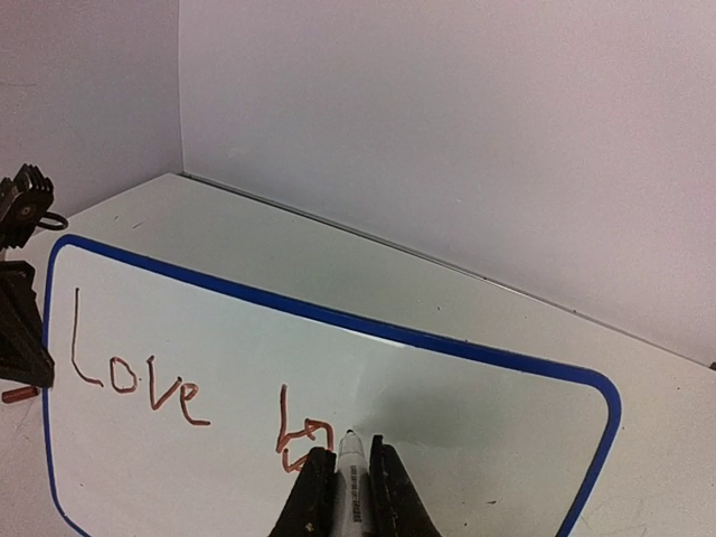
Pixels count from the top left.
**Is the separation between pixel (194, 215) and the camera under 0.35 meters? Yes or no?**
no

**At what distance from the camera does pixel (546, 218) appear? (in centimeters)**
~50.0 centimeters

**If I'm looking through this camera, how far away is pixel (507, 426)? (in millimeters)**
~127 millimeters

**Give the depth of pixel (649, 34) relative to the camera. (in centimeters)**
~31.1 centimeters

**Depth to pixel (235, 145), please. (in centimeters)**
~73.3 centimeters

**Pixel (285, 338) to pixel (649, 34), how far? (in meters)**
~0.532 meters

